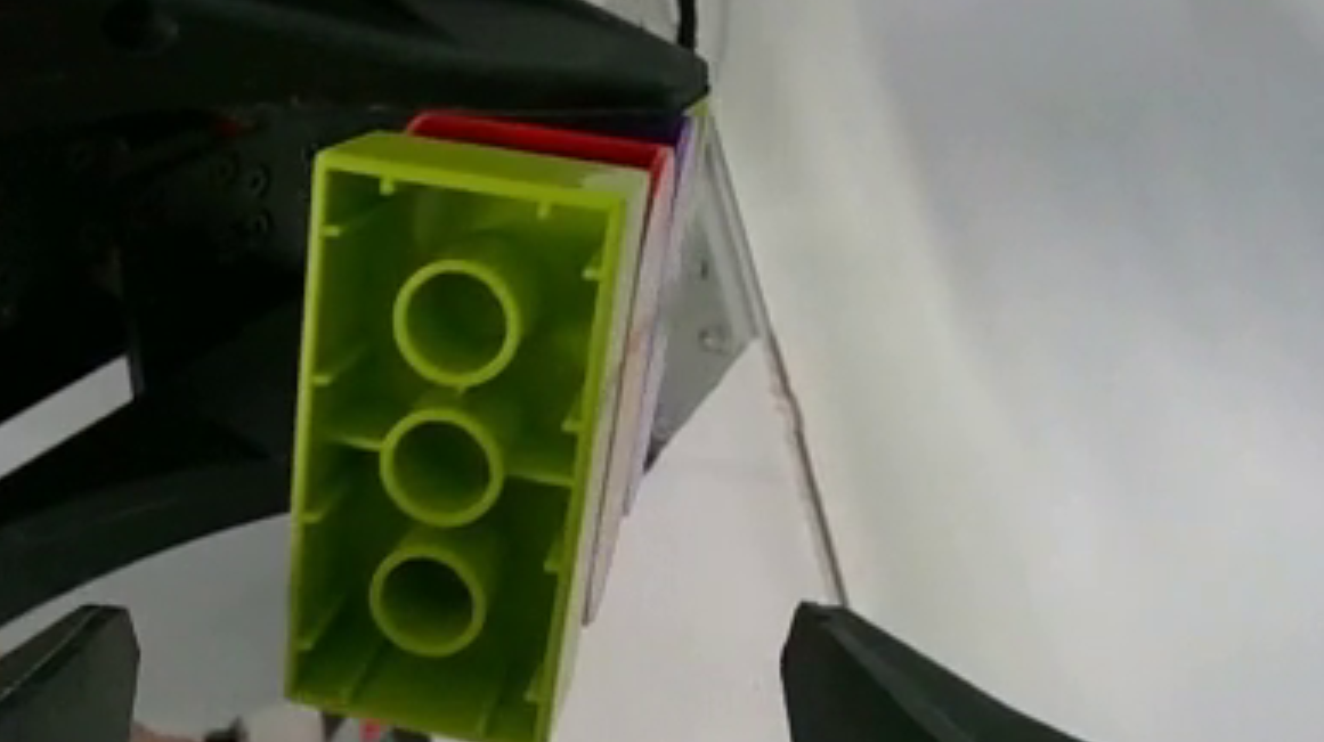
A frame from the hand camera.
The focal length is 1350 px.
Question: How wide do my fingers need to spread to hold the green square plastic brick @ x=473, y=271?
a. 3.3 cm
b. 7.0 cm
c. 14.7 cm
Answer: a

